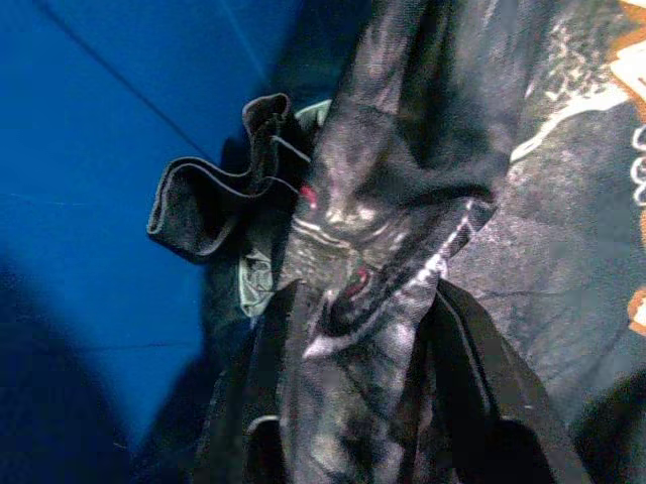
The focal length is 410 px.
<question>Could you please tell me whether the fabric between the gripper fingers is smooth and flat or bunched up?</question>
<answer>Bunched up</answer>
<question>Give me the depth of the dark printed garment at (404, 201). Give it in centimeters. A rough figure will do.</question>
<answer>approx. 11 cm</answer>
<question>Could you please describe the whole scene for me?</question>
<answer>Two dark gripper fingers reach up from the bottom edge and hold a fold of dark fabric with pale and reddish printed markings. More of the printed fabric spreads out to the right, with some white and orange-brown areas near the edge. A bright blue surface fills the left side, with a rumpled piece of dark cloth lying over it.</answer>
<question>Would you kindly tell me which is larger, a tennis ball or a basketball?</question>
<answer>A basketball is larger than a tennis ball.</answer>
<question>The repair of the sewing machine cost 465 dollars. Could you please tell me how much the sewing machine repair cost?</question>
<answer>465 dollars</answer>
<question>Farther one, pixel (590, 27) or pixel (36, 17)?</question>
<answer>pixel (590, 27)</answer>
